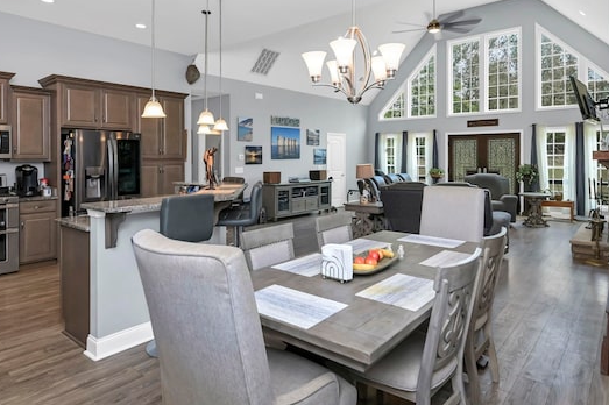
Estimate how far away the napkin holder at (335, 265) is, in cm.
197.4
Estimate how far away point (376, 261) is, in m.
2.139
